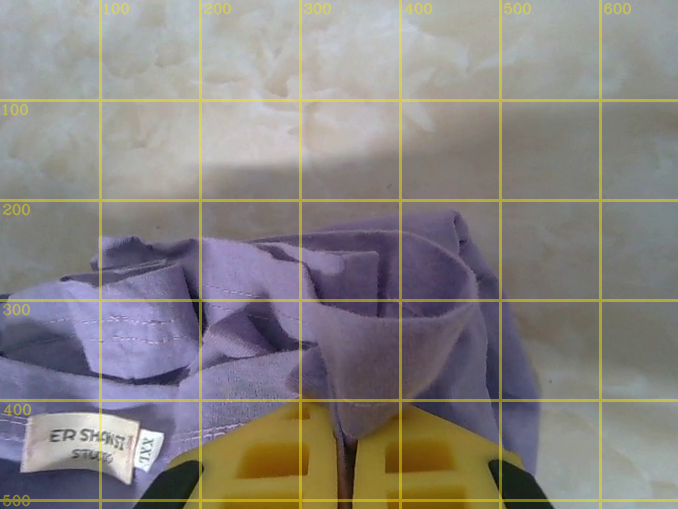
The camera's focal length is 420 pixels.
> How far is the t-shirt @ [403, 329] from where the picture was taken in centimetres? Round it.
7
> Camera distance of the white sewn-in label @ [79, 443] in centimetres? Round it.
12
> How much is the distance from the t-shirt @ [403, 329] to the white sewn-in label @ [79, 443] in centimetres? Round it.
11
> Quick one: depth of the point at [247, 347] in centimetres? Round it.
11
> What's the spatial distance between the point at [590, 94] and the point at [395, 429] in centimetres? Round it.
13
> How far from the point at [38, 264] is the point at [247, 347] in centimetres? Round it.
21
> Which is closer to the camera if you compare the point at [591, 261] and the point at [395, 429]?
point at [395, 429]
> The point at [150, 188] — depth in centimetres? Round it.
22
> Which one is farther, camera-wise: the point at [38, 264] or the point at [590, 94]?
point at [38, 264]
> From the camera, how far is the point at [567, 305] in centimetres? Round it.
14
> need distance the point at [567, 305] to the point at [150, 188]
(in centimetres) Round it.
20
